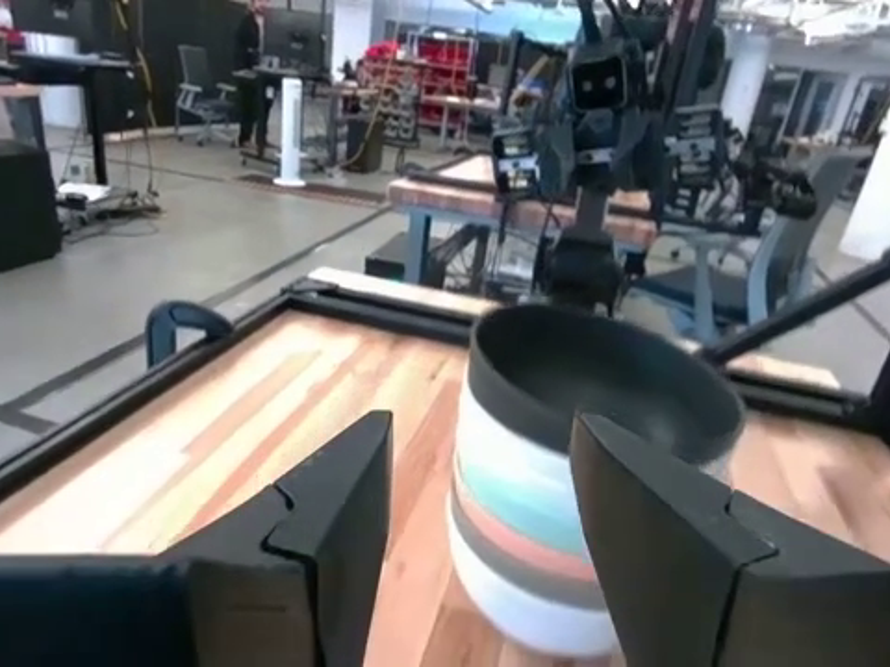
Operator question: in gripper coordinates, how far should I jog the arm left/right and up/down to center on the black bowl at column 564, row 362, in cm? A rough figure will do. right: 7 centimetres; down: 9 centimetres
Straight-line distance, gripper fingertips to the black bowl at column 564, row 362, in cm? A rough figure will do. roughly 28 centimetres
